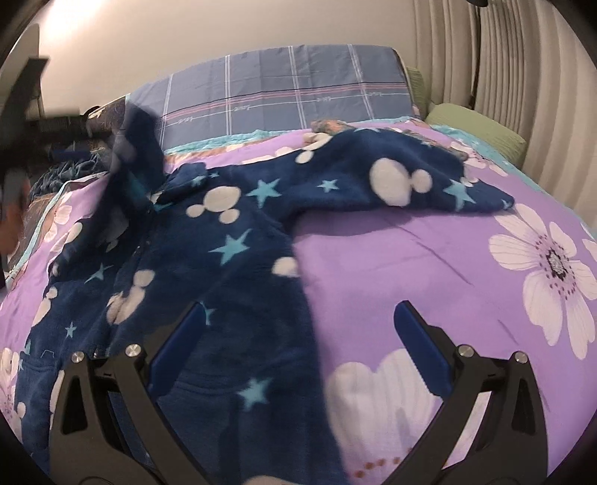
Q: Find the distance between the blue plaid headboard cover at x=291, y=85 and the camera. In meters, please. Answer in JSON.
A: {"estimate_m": 0.864}
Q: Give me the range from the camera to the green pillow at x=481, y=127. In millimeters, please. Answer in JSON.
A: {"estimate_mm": 626}
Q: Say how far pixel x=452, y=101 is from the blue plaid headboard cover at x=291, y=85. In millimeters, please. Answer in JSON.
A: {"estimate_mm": 900}
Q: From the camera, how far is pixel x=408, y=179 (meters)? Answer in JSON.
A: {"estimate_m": 0.263}
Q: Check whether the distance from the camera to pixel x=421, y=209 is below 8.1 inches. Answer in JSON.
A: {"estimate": false}
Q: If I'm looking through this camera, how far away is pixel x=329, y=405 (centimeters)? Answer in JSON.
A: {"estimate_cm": 12.7}
